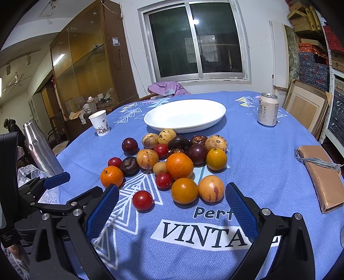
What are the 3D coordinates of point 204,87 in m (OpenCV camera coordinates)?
(0.364, -0.685, 1.388)

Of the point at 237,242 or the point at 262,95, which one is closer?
the point at 237,242

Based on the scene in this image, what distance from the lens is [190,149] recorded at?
243mm

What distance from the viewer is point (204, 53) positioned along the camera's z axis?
1.239 m

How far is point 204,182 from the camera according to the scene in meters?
0.178

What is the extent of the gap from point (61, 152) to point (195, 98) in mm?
649

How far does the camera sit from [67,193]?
0.223 m

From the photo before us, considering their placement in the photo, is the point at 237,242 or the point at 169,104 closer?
the point at 237,242

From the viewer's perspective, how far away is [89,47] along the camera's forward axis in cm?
93.3

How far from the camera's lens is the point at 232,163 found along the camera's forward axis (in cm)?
23.3

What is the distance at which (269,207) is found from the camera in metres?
0.139

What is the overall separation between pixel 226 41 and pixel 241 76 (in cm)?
47.7

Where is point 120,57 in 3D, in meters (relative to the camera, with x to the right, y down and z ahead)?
(-0.588, -0.996, 1.139)

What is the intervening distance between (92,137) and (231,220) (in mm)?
524

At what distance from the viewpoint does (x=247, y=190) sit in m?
0.176

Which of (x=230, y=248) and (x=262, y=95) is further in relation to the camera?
(x=262, y=95)

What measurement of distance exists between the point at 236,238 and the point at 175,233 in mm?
77
